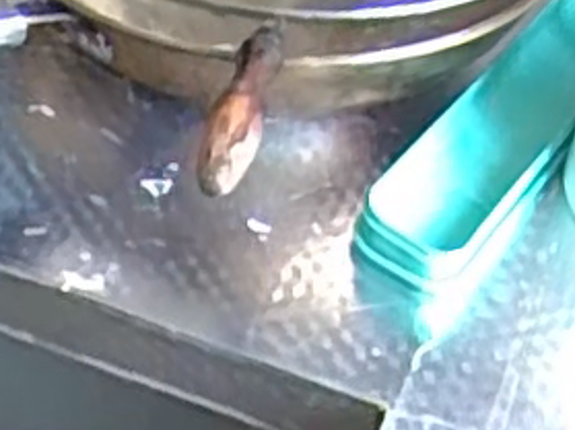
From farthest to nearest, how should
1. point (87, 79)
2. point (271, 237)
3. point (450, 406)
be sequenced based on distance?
point (87, 79)
point (271, 237)
point (450, 406)

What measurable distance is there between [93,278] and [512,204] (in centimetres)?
19.7

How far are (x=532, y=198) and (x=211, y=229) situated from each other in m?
0.157

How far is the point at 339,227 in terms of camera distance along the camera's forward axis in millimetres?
576

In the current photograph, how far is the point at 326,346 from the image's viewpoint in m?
0.530

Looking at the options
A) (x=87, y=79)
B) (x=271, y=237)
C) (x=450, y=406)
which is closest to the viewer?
(x=450, y=406)

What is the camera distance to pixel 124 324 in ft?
1.785

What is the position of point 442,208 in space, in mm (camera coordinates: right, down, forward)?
(75, -3, 584)

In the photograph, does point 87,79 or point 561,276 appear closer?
point 561,276

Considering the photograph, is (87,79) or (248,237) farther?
(87,79)

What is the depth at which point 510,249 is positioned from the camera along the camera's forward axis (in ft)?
1.889

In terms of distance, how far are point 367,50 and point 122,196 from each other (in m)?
0.140

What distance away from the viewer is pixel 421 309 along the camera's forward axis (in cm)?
54.9

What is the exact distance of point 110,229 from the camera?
568 mm

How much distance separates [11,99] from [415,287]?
0.749ft

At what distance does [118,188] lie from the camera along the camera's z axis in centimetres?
58.1

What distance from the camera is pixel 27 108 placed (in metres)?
0.614

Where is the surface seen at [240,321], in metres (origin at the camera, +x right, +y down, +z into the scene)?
(-0.021, 0.047, 0.536)

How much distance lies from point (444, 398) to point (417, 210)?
9.8cm

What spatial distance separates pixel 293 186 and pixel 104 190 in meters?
0.093

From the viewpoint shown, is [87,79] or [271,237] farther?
[87,79]

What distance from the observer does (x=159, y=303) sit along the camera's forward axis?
1.778 ft

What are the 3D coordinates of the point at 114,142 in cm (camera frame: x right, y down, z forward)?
(-8.6, -3.6, 60.0)
